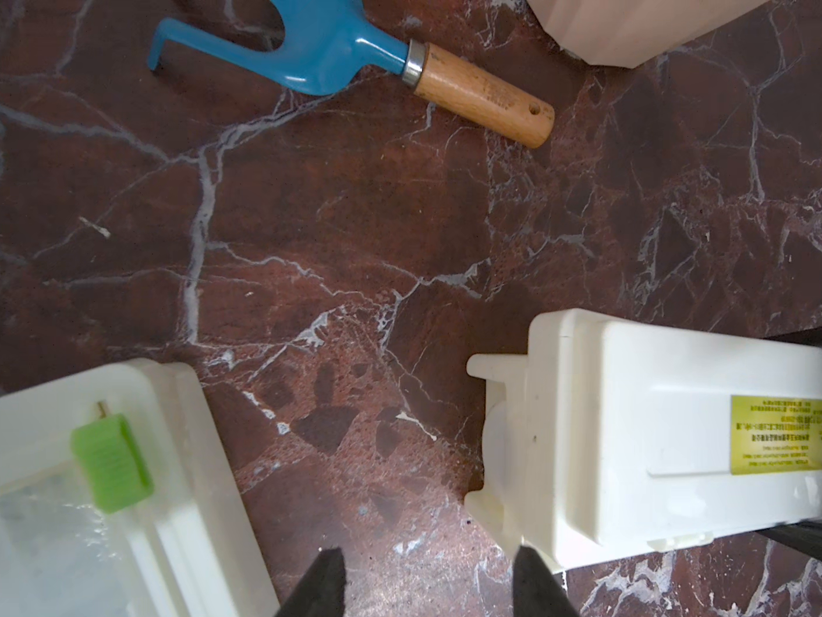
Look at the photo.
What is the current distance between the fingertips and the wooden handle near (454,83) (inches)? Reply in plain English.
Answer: 8.0 inches from the fingertips.
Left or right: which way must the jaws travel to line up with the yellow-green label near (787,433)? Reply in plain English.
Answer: From what I can see, right.
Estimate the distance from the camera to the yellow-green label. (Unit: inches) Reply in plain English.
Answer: I'd estimate 6.3 inches.
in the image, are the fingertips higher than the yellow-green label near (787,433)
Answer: No.
